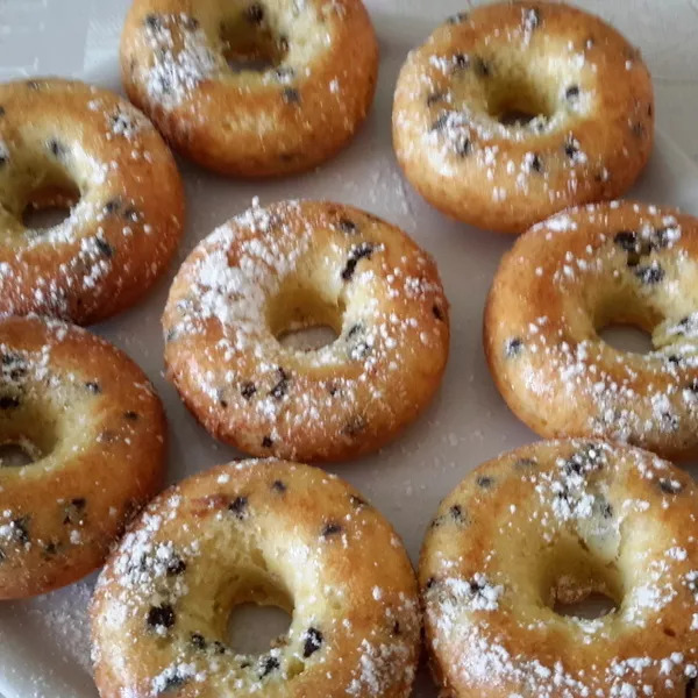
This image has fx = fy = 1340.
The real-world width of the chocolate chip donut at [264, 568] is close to 7.9 cm.
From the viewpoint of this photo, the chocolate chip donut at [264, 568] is 34.1 cm away.
